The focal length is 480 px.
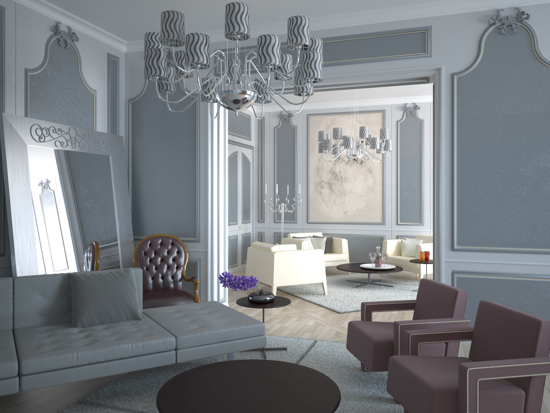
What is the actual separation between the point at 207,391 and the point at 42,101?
2.80 metres

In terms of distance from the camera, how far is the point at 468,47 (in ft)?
12.6

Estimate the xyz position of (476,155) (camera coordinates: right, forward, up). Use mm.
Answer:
(1610, 3812, 340)

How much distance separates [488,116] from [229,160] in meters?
4.32

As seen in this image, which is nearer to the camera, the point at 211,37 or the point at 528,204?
the point at 528,204

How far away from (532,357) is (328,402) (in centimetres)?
93

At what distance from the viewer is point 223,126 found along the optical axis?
478cm

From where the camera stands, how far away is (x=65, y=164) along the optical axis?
13.2 ft

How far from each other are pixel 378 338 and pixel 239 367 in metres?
0.81

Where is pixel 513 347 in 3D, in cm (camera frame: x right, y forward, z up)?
(112, 223, -70)

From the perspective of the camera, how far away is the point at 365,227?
7.71m

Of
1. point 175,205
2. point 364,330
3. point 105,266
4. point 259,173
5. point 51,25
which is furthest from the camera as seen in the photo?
point 259,173

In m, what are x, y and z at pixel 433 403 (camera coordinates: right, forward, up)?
(0.67, 2.02, -0.87)

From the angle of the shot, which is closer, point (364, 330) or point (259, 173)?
point (364, 330)

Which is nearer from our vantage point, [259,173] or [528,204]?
[528,204]

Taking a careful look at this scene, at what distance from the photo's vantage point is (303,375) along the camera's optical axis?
251cm

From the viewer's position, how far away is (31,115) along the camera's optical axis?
3775 mm

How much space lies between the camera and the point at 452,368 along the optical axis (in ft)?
7.56

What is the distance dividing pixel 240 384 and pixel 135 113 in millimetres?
3306

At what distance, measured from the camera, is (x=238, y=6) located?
85.3 inches

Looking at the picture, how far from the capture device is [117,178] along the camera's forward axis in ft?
15.2

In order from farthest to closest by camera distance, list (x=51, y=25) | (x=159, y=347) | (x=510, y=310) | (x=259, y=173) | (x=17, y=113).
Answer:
(x=259, y=173), (x=51, y=25), (x=17, y=113), (x=159, y=347), (x=510, y=310)

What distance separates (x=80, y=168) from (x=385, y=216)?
4920 mm
